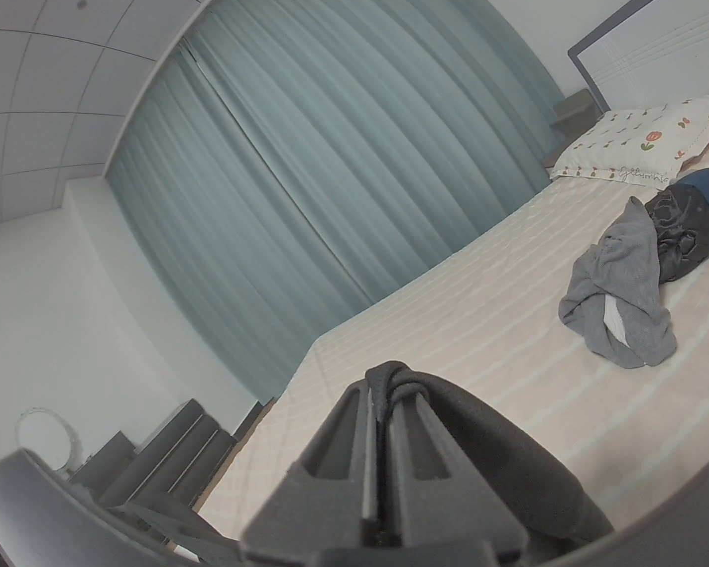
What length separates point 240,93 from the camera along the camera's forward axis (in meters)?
1.352

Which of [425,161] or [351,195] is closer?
[425,161]

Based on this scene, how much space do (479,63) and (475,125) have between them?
1.259 feet

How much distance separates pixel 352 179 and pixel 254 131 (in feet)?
2.455

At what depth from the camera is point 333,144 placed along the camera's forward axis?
1.361 m

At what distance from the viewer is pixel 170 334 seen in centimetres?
204.4

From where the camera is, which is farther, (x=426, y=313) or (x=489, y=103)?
(x=489, y=103)

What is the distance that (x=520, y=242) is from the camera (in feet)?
2.440

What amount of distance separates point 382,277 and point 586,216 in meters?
1.173

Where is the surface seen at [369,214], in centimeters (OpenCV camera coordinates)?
(8.4, -40.1, 147.2)

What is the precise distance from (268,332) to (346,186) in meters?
1.303

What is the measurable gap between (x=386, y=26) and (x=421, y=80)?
0.412 m

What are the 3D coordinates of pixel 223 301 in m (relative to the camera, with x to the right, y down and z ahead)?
(-1.085, 0.169, 2.038)

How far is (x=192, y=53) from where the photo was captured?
129.6cm

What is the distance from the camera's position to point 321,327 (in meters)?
1.872

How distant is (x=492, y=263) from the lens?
78.5cm

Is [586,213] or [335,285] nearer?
[586,213]

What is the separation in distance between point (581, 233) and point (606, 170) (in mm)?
314

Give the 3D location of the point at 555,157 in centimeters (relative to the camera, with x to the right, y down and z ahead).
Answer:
(106.2, -63.7, 101.2)

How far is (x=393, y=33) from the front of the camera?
1023mm

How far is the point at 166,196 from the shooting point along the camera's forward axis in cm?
180.9

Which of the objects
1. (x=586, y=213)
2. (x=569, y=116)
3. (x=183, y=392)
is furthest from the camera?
(x=183, y=392)

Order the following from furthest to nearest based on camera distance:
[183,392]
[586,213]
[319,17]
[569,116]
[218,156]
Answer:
1. [183,392]
2. [218,156]
3. [319,17]
4. [569,116]
5. [586,213]
